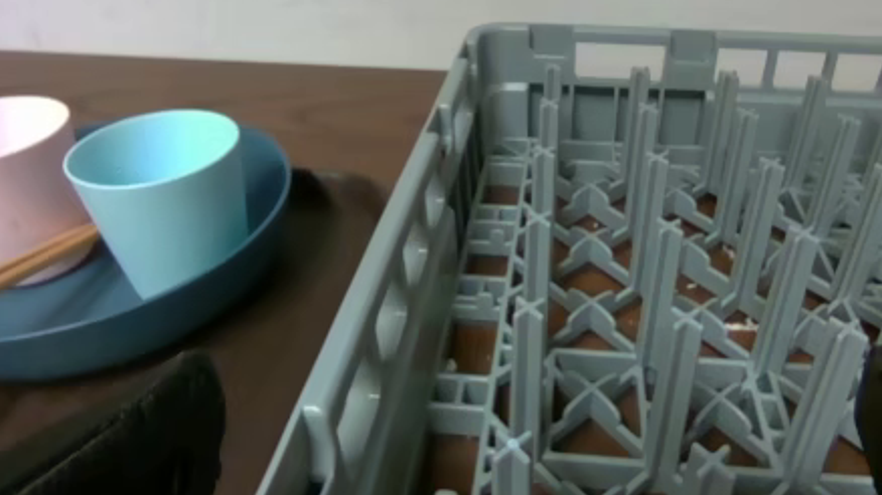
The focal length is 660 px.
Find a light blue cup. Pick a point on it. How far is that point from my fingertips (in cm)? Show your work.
Where the fingertips would meet: pixel (524, 406), depth ≈ 9.5 cm
Light blue cup: pixel (139, 149), depth ≈ 33.0 cm
Forward = object depth − fingertip depth = 33.0 − 9.5 = 23.5 cm
Right of the fingertips ≈ -19.6 cm
Down from the fingertips ≈ -4.3 cm
Total distance = √(forward² + right² + down²) = √(23.5² + (-19.6)² + (-4.3)²) = 30.9 cm
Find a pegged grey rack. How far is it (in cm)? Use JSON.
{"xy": [663, 236], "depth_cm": 26.4}
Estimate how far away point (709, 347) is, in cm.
31.4
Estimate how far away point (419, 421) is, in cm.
25.7
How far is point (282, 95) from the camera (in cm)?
57.2
